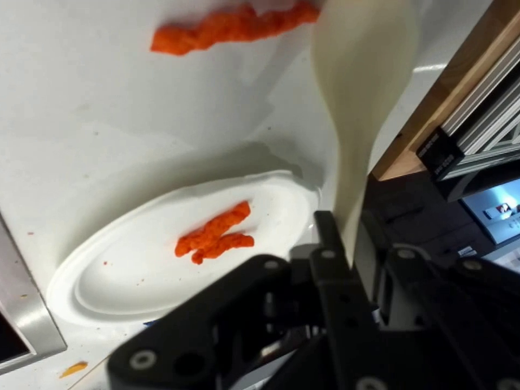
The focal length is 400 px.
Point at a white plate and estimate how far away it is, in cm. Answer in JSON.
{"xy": [123, 280], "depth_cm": 22.3}
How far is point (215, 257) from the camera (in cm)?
23.3
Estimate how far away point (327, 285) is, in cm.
10.3
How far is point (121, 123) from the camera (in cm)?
13.2
